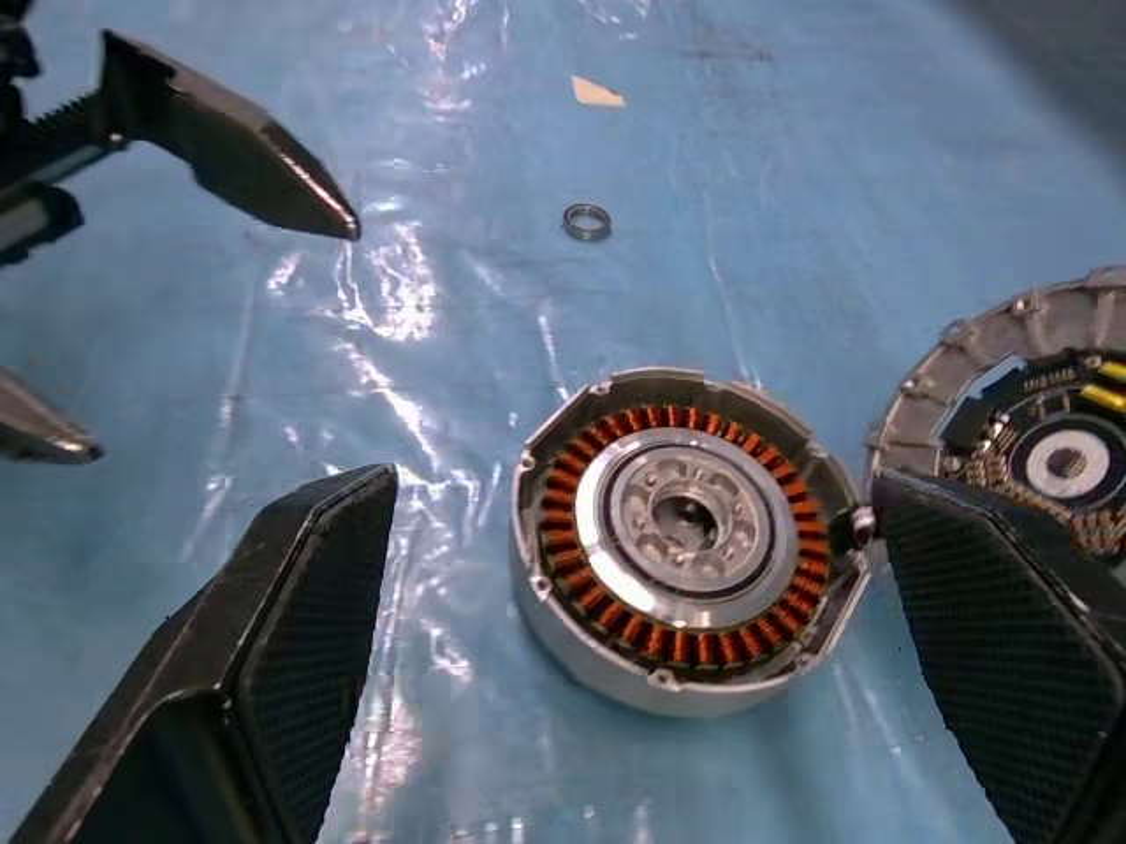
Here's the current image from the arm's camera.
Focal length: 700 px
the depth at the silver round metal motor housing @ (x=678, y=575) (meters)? 0.162m
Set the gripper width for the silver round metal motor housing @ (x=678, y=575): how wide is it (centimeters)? 7.8cm
